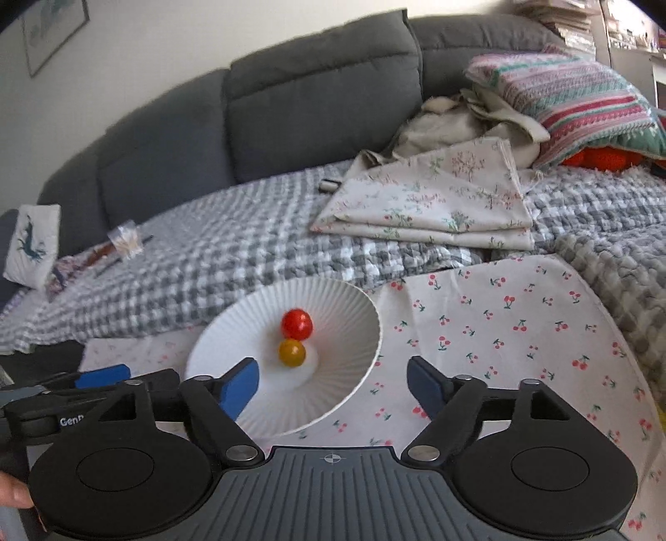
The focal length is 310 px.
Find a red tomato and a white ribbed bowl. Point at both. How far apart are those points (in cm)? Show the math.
Red tomato: at (296, 323), depth ≈ 33.5 cm
White ribbed bowl: at (292, 399), depth ≈ 27.9 cm
Gap across the image ≈ 6.6 cm
Depth gap = 33.5 - 27.9 = 5.6 cm
Total distance = sqrt(gap across the image^2 + depth gap^2) = sqrt(6.6^2 + 5.6^2) = 8.7 cm
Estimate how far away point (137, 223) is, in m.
0.913
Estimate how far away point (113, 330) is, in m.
0.458
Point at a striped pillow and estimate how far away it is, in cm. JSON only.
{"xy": [560, 87], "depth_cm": 35.3}
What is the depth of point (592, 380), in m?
0.189
